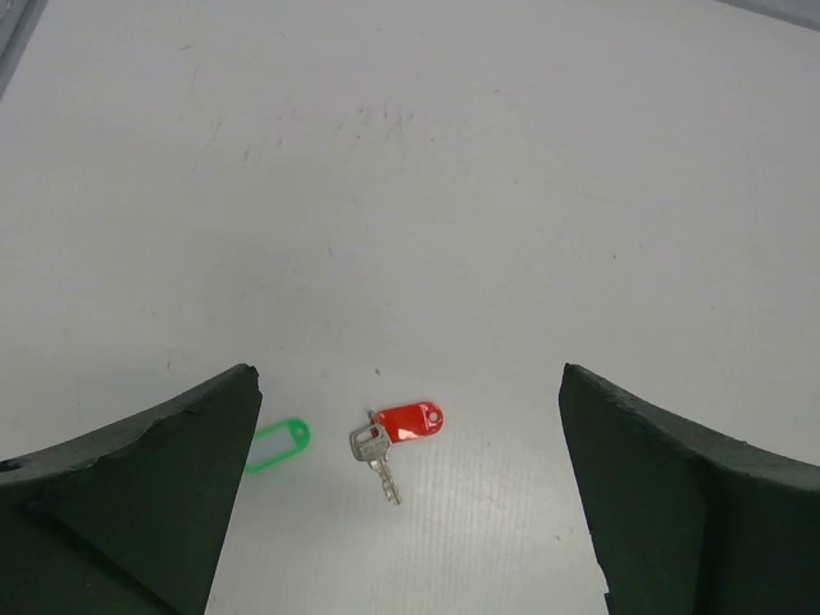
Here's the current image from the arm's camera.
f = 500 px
**Question:** How far apart sideways are the gripper tips and the red-tagged key located at (419, 419), and in what direction, in inches?
**Answer:** Right by 0.2 in.

**Question:** What distance along the pointing axis separates the jaws from the green-tagged key located at (286, 438), in inches?
**Answer:** 2.3 in.

**Question:** How far ahead of the fingertips, in the direction they point, is the red-tagged key located at (419, 419), in inches?
**Answer:** 3.0 in.

**Question:** what sideways move puts the gripper in line with the green-tagged key located at (286, 438), in inches?
**Answer:** Left by 3.1 in.

